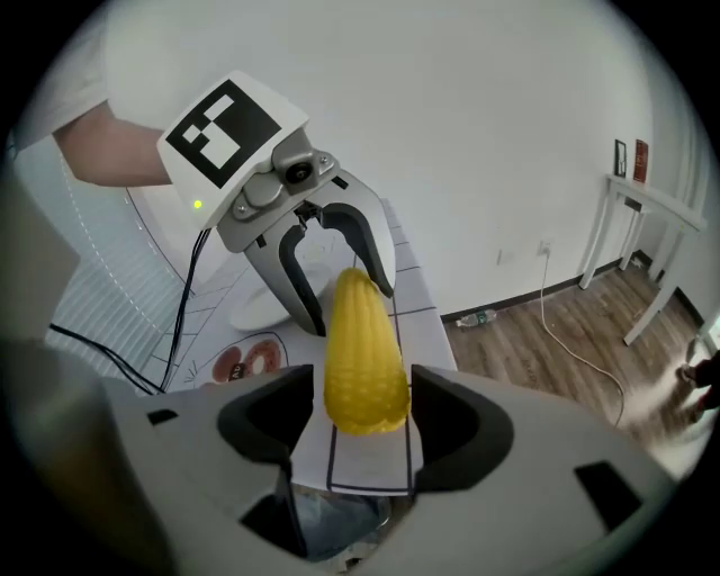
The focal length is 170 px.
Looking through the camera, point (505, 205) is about 47.1 cm away.
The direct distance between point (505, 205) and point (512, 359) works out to 68.2 cm.
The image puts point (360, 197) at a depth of 12.3 cm.
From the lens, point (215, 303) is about 29.0 cm away.
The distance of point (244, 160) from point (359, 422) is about 14.8 cm.
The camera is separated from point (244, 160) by 7.2 cm.
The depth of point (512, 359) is 60.8 cm.
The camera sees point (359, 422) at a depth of 6.5 cm.
